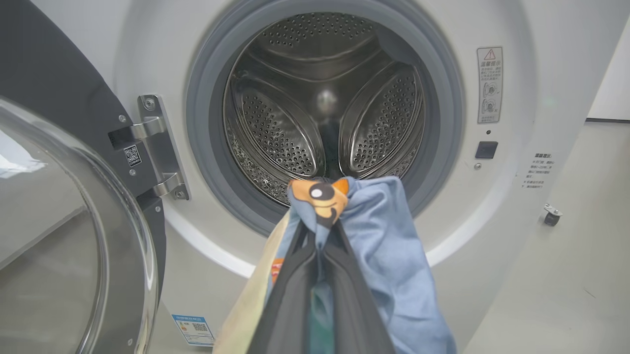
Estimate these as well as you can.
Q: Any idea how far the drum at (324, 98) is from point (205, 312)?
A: 50.5 centimeters.
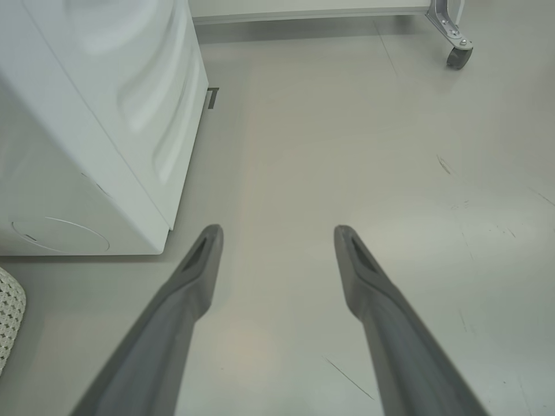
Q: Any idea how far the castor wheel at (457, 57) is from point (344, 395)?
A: 79.2 centimeters.
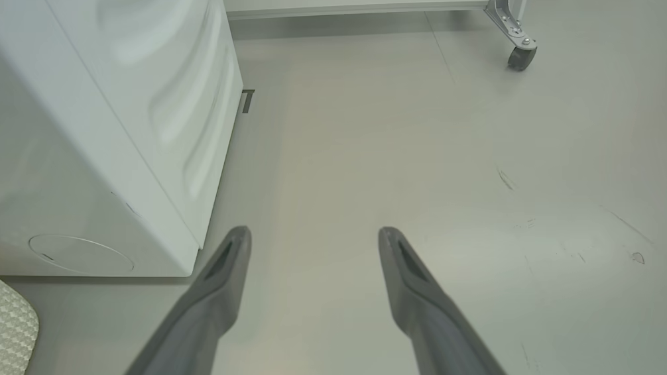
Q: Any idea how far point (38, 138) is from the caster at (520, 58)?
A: 86.7 centimeters.
